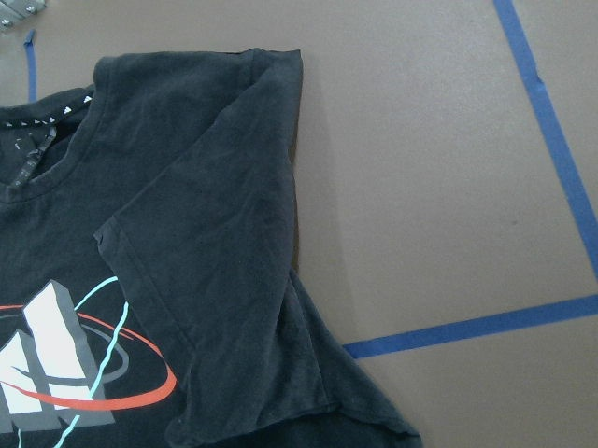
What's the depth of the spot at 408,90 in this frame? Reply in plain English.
28.2 centimeters, roughly.
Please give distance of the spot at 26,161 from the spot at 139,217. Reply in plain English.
Somewhere around 13.9 centimeters.
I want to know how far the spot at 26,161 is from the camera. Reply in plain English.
The depth is 38.1 centimeters.
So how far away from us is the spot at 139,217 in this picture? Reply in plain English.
About 32.9 centimeters from the camera.
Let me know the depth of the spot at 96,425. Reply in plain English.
Roughly 30.8 centimeters.
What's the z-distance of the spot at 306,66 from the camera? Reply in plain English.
Roughly 31.4 centimeters from the viewpoint.
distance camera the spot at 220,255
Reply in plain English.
The camera is 29.4 centimeters from the spot at 220,255.
